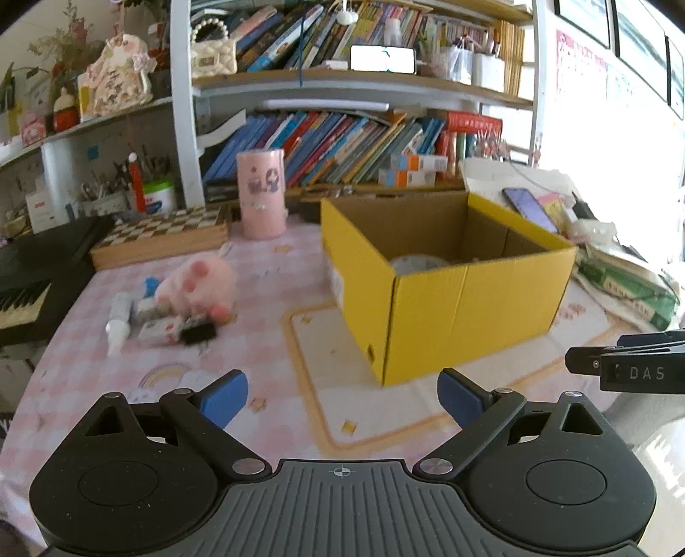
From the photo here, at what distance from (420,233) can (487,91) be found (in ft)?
1.824

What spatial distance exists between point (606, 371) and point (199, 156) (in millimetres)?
821

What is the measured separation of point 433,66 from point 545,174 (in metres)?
0.391

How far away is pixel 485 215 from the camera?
0.430m

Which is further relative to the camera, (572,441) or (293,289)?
(293,289)

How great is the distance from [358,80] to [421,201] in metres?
0.434

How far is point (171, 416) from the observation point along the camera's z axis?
0.246ft

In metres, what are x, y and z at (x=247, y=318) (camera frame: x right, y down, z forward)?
(-0.115, 0.048, 0.377)

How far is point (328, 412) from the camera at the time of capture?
10.21 inches

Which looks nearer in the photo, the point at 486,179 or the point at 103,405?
the point at 103,405

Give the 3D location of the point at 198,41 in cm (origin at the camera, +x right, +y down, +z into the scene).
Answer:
(-30.9, -51.8, 50.1)

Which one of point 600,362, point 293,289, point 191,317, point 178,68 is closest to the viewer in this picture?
point 600,362

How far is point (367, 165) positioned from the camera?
0.792m

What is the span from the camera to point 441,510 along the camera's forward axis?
44 mm

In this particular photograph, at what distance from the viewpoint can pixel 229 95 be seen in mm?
760

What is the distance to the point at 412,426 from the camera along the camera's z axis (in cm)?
24.5

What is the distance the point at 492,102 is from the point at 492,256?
25.86 inches

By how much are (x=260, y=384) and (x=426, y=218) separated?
323 mm

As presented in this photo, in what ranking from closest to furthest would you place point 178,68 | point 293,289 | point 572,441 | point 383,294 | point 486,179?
point 572,441, point 383,294, point 293,289, point 178,68, point 486,179

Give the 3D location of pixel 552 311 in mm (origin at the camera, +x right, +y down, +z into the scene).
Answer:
(250, 36, 322)

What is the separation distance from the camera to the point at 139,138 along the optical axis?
0.745 m

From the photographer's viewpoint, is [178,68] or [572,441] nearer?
[572,441]

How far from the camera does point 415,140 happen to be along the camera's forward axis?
793mm
